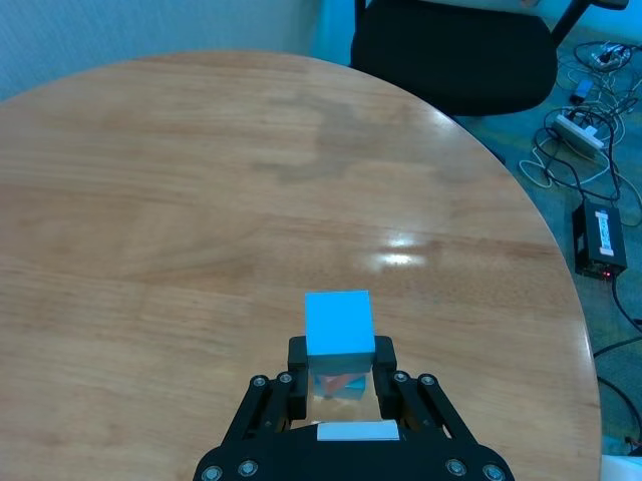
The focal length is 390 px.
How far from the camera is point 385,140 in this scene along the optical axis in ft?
1.233

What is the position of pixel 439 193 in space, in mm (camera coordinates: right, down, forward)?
(107, -44, 341)

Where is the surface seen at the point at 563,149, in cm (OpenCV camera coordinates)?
(91.4, -35.1, 144.5)

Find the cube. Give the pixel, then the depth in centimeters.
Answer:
(339, 323), 16.9 centimeters

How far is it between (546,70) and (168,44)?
0.888m

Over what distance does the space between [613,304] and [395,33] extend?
976 mm

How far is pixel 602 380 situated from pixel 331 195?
1.051m

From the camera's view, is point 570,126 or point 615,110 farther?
point 615,110

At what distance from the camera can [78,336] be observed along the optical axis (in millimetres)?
269

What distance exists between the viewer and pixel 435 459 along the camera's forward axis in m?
0.096

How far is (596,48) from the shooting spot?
180.0 centimetres

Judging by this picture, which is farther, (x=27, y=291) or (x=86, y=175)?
(x=86, y=175)

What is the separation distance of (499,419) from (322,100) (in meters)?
0.325

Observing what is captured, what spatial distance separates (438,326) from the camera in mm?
275

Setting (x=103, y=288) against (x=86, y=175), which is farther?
(x=86, y=175)

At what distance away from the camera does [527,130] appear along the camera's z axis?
1503 mm

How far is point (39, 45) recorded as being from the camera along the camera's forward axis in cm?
43.9

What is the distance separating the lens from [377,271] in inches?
11.76
